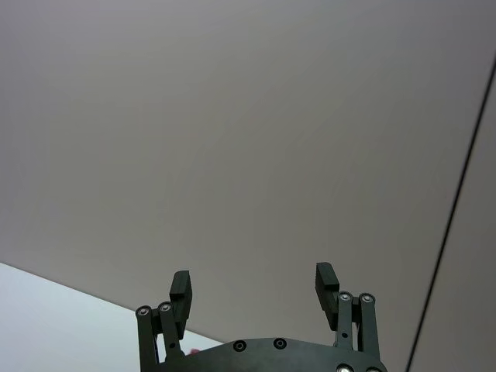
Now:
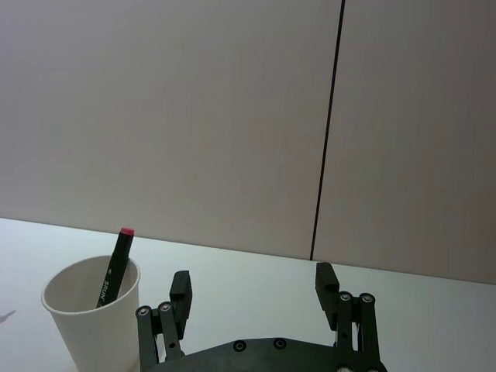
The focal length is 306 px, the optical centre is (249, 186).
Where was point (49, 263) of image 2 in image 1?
[78, 353]
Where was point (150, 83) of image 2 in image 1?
[250, 170]
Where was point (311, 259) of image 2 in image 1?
out of view
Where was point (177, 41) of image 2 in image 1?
[293, 133]
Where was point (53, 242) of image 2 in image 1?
[89, 322]
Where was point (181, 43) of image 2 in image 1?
[297, 136]
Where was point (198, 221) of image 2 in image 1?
[261, 337]
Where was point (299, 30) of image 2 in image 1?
[441, 148]
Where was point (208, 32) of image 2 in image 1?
[331, 131]
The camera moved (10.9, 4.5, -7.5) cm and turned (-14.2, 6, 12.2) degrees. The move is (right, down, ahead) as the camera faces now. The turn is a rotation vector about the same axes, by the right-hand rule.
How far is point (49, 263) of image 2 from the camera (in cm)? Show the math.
In image 1: (78, 353)
Lens distortion: small
Corrected for the turn = (78, 353) rotated by (14.2, -6, -12.2) degrees = (86, 304)
Shift in y = 304 - 263 = 41 px
Pixels from centre = 304 - 186 = 118 px
Depth = (focal length × move down - pixels from centre × move ahead) / shift = (306 × 4.5 - 118 × (-7.5)) / 41 = (1377 - (-885)) / 41 = 2262 / 41 = 55.2 cm
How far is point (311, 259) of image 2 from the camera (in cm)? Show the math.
In image 1: out of view, so can't triangulate
Estimated depth ≈ 61.7 cm
